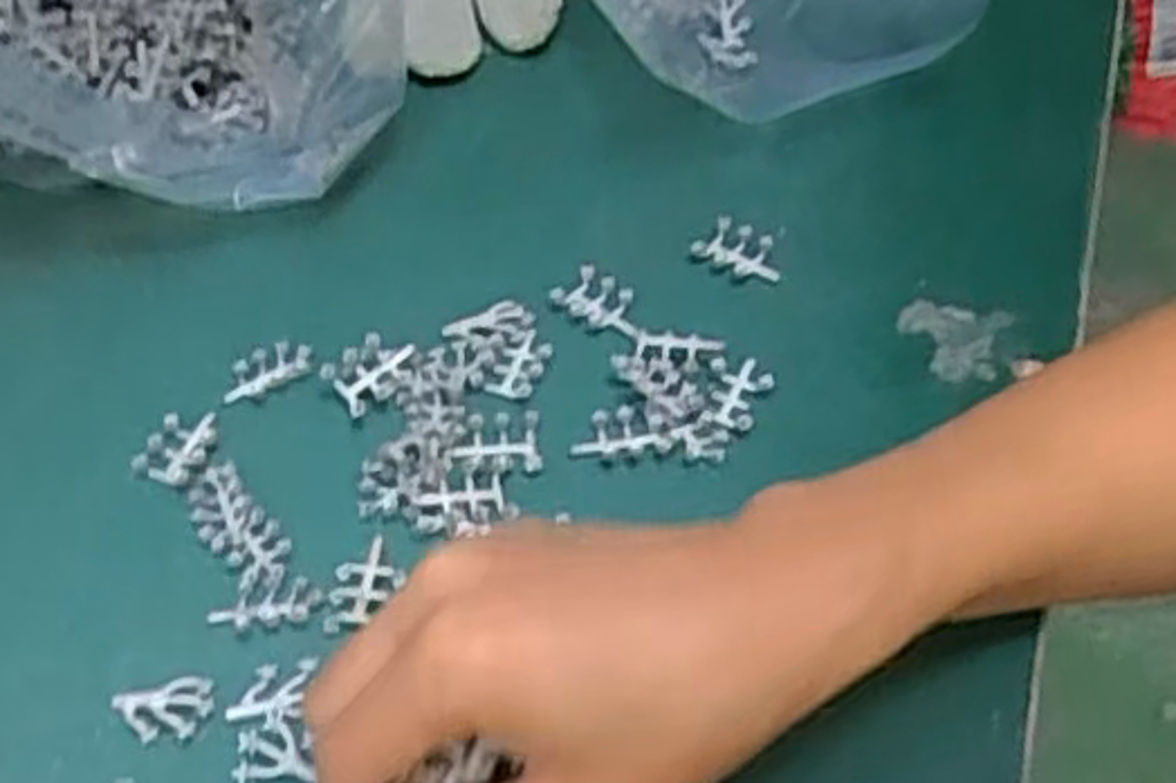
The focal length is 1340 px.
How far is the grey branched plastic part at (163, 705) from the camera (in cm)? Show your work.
Edges: (114, 711), (213, 683)
Physical span ≈ 2.6 cm
Span in pixels = √((213 - 114)² + (711 - 683)²) = 103 px
Depth = focal length × physical span / span in pixels = 1340 × 2.6 / 103 = 33.8 cm
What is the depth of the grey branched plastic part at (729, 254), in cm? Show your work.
Edges: (691, 243), (780, 280)
Physical span ≈ 3.2 cm
Span in pixels = √((780 - 691)² + (280 - 243)²) = 96 px
Depth = focal length × physical span / span in pixels = 1340 × 3.2 / 96 = 44.7 cm
